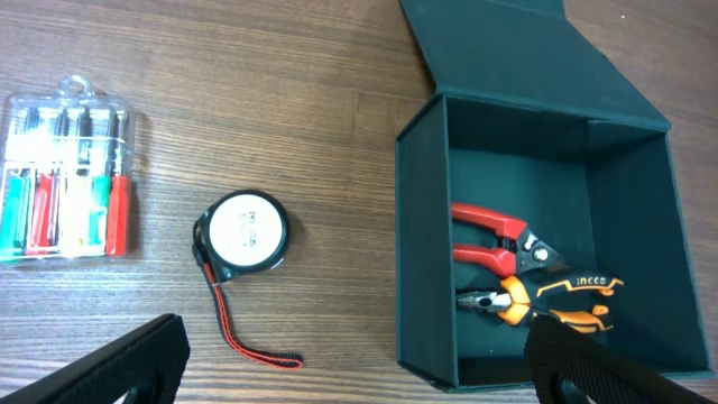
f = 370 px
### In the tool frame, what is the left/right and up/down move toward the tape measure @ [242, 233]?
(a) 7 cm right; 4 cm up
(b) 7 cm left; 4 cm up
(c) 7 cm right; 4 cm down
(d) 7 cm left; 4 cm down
d

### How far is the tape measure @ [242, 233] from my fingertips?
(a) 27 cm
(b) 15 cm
b

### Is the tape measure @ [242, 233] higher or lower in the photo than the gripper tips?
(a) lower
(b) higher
b

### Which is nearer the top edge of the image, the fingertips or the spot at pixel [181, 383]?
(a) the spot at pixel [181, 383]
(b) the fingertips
b

